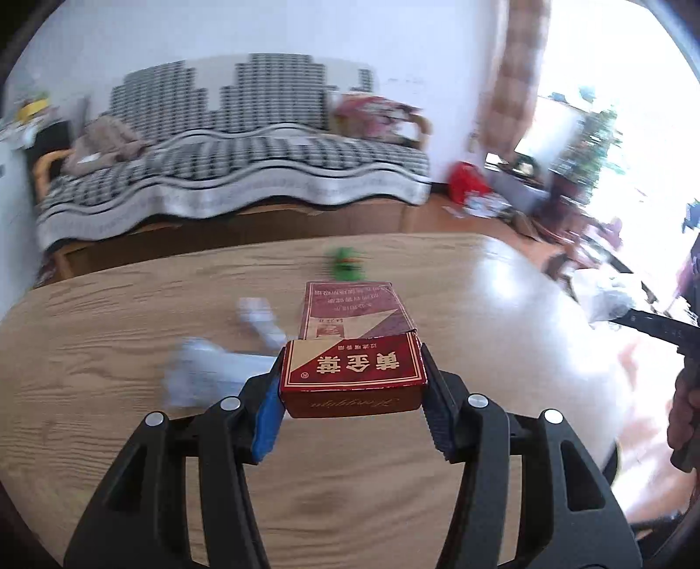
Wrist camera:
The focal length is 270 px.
**Need depth of point (268, 458) from the camera.**
7.3 inches

**Seen from the camera, which is farther off, point (221, 192) or point (334, 400)?**
point (221, 192)

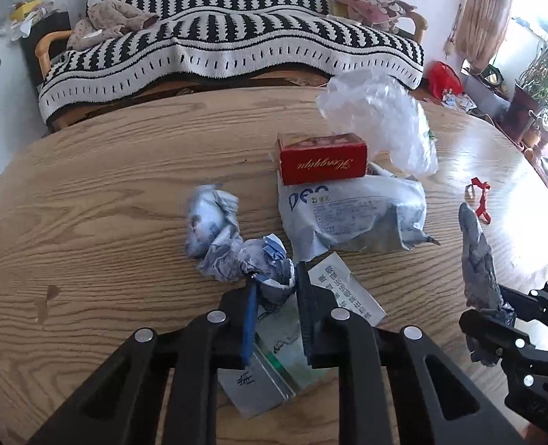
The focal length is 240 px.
**Need depth of point (125, 204) from the camera.**
7.2 inches

**Seen from the camera, which is farther off, point (477, 206) or point (106, 341)?**
point (477, 206)

